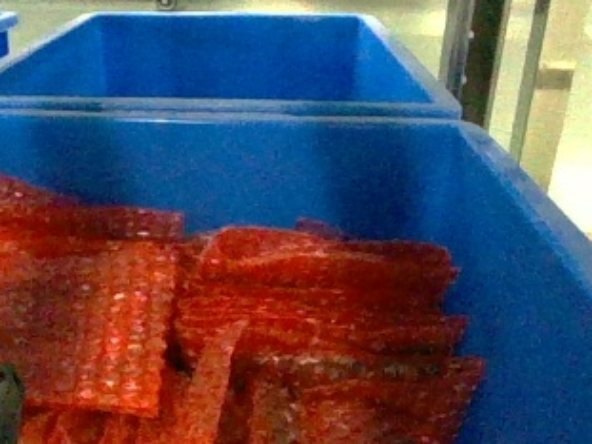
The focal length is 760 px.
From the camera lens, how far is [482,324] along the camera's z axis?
380 millimetres

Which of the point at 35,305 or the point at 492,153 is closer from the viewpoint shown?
the point at 35,305

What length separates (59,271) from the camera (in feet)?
1.32

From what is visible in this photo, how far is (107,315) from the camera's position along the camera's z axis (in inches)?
14.53

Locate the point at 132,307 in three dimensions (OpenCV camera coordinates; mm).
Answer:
(-81, 43, 374)

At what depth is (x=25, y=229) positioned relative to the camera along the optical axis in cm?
43.8

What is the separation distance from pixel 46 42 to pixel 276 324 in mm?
455

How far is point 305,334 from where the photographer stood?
0.39 meters

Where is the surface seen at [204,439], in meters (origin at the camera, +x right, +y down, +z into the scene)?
(-0.036, 0.086, 0.299)

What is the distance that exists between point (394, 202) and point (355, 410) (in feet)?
0.54

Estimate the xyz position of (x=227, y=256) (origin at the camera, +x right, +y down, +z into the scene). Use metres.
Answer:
(-0.036, 0.018, 0.396)

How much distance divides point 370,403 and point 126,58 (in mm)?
657

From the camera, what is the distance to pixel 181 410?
328 millimetres

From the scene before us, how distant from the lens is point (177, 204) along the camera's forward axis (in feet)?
1.63

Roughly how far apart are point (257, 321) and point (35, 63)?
408mm

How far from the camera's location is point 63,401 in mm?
321

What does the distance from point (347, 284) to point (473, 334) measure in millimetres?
69

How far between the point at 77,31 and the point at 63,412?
0.58 metres

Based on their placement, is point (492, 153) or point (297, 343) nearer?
point (297, 343)

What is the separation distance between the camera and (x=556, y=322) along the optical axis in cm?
29.5
